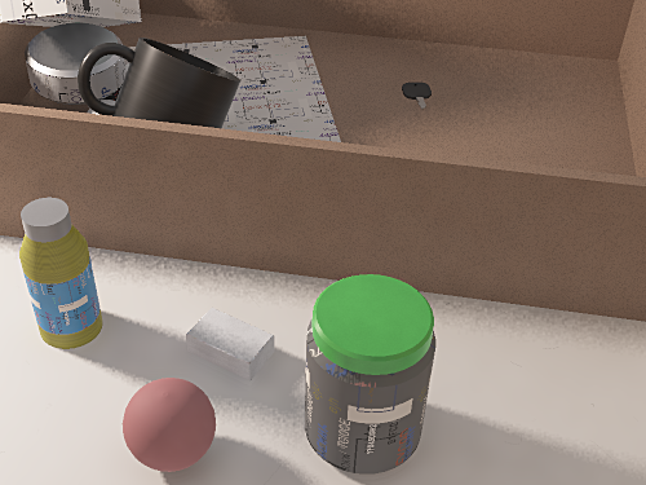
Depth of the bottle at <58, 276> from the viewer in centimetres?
57.7 cm.
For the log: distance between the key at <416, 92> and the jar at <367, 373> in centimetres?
46.0 cm.
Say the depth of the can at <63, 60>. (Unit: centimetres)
76.5 cm.
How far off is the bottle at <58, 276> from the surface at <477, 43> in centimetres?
56.4 cm.
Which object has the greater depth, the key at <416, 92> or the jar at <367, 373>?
The key.
